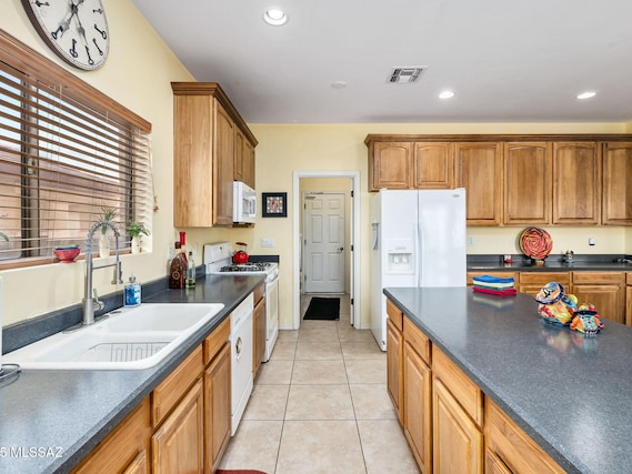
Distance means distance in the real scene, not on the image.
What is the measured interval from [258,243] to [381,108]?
7.13 ft

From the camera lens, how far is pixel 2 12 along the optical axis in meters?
1.19

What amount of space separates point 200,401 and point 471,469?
42.8 inches

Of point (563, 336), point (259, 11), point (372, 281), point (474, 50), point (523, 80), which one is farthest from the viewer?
point (372, 281)

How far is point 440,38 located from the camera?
7.57 ft

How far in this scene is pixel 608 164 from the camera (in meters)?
3.81

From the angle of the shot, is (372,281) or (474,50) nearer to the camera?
(474,50)

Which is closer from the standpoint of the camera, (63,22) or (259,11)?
(63,22)

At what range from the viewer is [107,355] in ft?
4.69

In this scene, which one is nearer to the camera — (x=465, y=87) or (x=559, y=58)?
(x=559, y=58)

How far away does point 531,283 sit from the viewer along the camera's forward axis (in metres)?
3.58

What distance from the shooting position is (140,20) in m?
2.06

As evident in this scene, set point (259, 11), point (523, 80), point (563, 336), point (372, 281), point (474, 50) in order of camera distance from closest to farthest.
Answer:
point (563, 336) → point (259, 11) → point (474, 50) → point (523, 80) → point (372, 281)

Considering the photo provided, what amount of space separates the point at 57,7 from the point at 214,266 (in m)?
2.32

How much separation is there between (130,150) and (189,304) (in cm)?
100

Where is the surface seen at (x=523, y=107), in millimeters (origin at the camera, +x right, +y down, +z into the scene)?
(2262, -1414, 3574)

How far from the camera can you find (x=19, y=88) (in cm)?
122

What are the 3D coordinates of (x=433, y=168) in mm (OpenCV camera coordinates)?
(1364, -797, 3815)

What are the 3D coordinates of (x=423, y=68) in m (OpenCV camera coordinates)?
(0.89, -1.40, 2.73)

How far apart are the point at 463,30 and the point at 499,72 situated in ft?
2.70

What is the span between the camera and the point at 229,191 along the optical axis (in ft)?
9.52

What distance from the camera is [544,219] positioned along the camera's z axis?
12.6 feet

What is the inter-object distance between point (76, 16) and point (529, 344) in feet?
7.64
